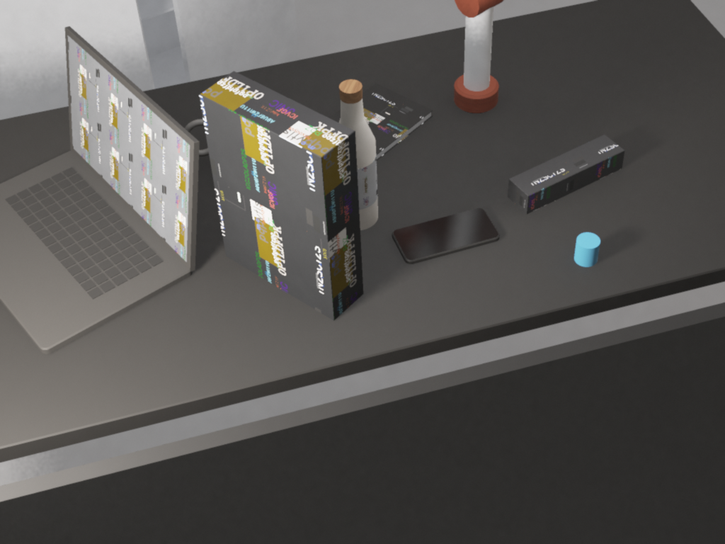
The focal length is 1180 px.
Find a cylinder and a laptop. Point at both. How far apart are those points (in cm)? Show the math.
Cylinder: pixel (587, 249), depth: about 159.0 cm
Laptop: pixel (99, 209), depth: about 171.2 cm
Offset in the image plane: about 68.8 cm
Depth offset = 171.2 - 159.0 = 12.2 cm
Total distance = sqrt(offset in the image plane^2 + depth offset^2) = sqrt(68.8^2 + 12.2^2) = 69.9 cm
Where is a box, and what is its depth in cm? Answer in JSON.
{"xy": [286, 192], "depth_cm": 145.1}
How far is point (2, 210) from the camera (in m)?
1.718
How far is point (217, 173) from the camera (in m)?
1.533
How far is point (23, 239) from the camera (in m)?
1.674
